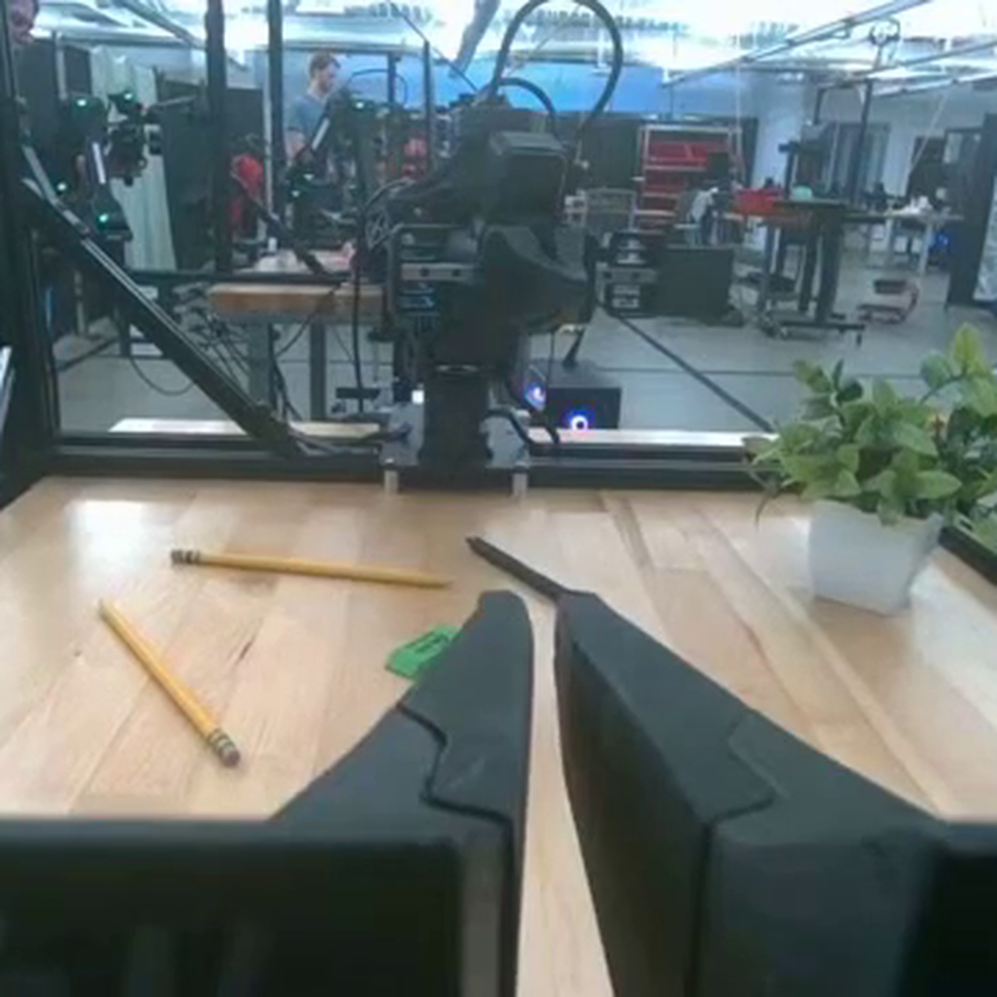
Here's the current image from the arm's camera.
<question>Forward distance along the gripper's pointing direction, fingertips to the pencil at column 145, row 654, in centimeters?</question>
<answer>~31.9 centimeters</answer>
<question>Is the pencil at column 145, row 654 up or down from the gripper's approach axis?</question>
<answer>down</answer>
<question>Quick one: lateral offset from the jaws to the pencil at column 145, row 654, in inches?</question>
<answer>7.0 inches left</answer>
